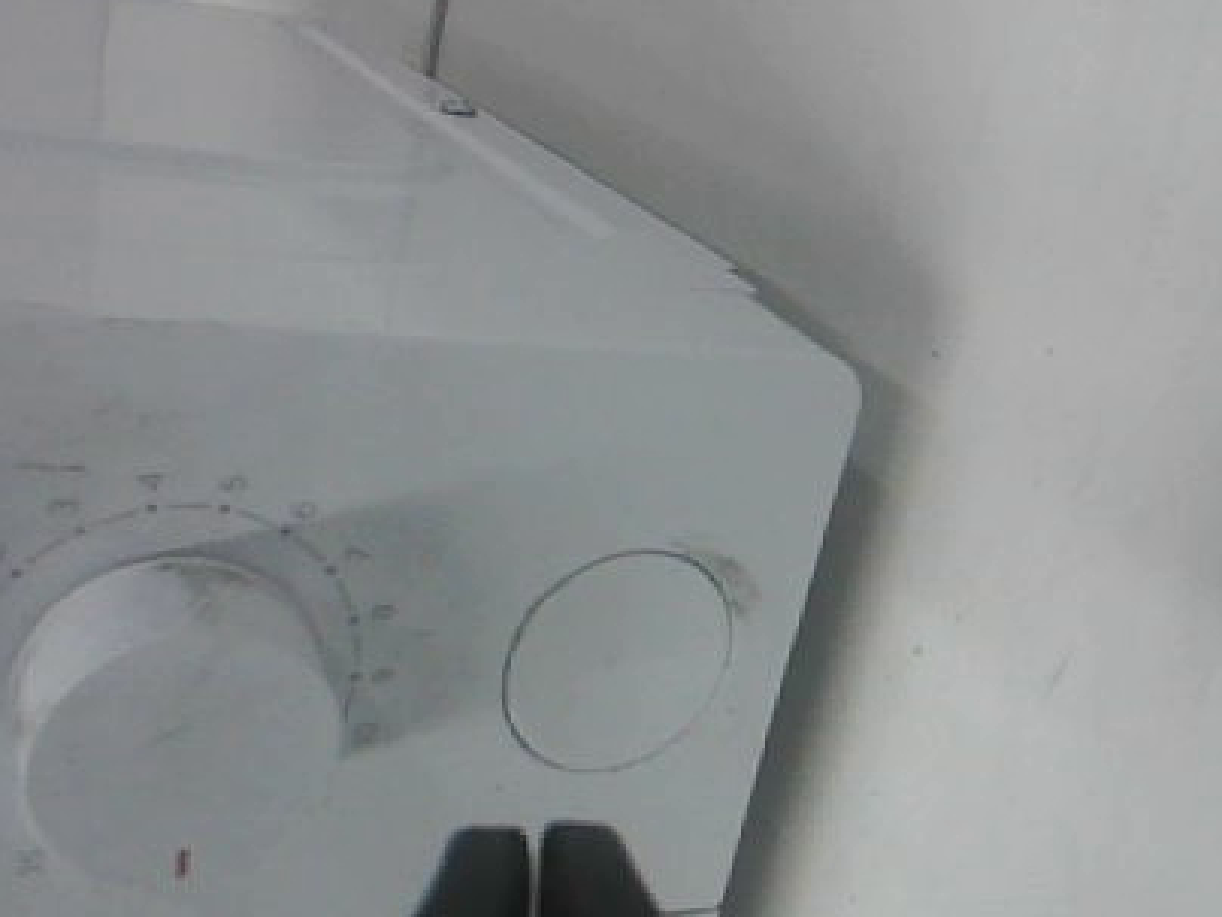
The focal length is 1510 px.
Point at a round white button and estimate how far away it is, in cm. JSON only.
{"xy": [618, 661], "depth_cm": 21.2}
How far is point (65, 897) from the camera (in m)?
0.196
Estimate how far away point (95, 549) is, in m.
0.177
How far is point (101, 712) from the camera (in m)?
0.167
